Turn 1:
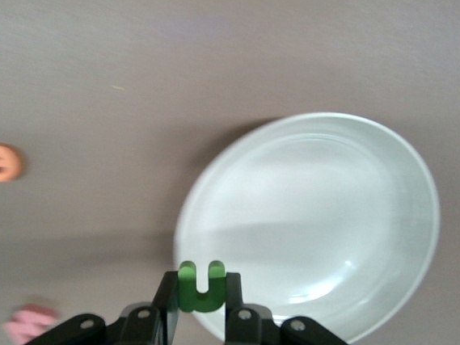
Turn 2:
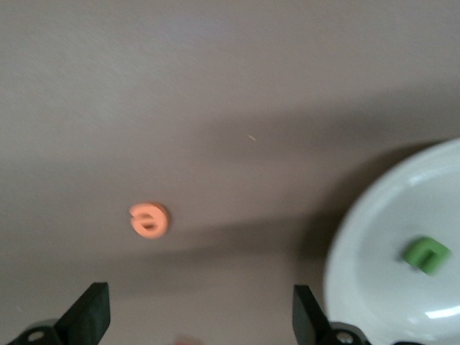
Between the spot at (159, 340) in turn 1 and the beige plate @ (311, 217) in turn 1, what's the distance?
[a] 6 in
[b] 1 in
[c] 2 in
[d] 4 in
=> a
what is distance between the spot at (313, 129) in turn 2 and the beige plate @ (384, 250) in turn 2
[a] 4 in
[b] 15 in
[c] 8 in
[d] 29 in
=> a
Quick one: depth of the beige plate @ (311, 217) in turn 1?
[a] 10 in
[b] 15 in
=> a
